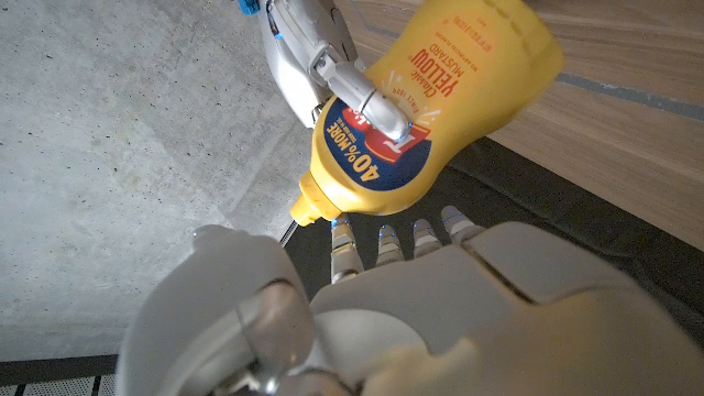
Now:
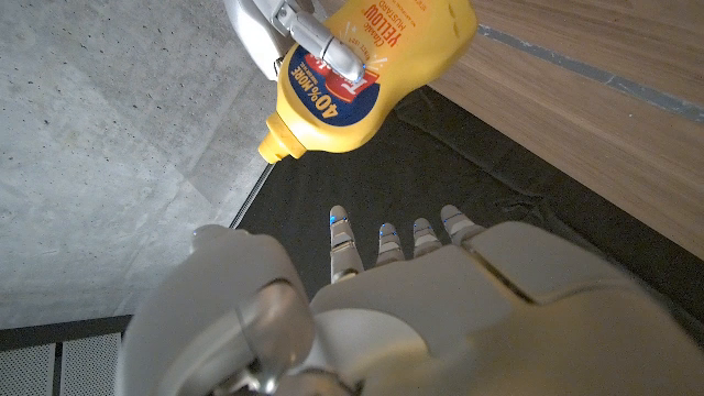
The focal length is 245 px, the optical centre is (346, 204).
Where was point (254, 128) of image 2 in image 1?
[292, 171]
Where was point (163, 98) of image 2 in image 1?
[213, 146]
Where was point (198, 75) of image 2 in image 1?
[245, 125]
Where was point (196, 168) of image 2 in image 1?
[236, 209]
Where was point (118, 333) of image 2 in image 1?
hidden
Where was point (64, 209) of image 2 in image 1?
[119, 246]
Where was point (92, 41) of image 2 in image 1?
[160, 100]
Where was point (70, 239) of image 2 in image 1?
[121, 274]
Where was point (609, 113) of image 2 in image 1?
out of view
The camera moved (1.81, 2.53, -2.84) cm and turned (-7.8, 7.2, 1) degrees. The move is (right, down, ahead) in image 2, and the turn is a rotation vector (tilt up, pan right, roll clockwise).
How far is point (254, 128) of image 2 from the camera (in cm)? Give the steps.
In image 1: (292, 171)
Lens distortion: small
With the camera's turn undone = (292, 171) rotated by (7.8, -7.2, -1) degrees = (256, 136)
Parallax in y = 136 - 128 = 8 px, too small to triangulate
Depth ≈ 95.8 cm
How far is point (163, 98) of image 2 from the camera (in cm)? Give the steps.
In image 1: (213, 146)
Lens distortion: small, but non-square pixels can throw off triangulation
Depth ≈ 74.6 cm
